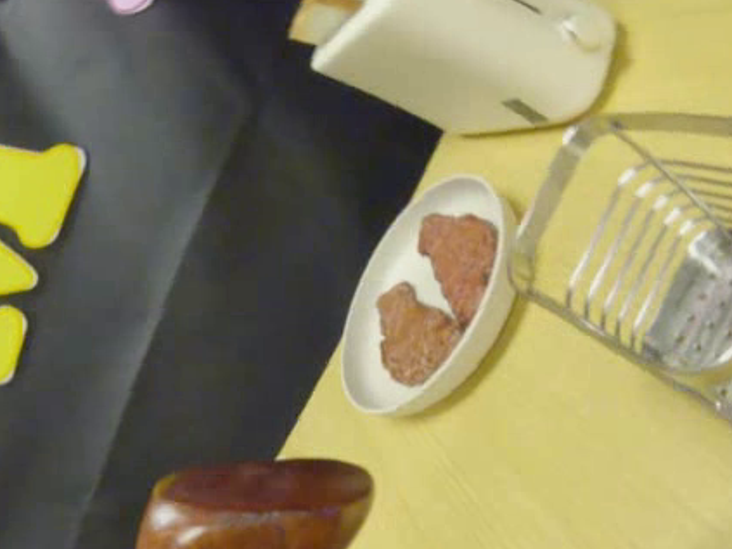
The distance from the camera to the spot at (520,71) comes out to 32.2 centimetres.
From the viewpoint of this photo, the white toaster at (464,23) is 30.1 centimetres away.
From where the picture was taken, the plate at (369,352) is about 47.8 centimetres away.
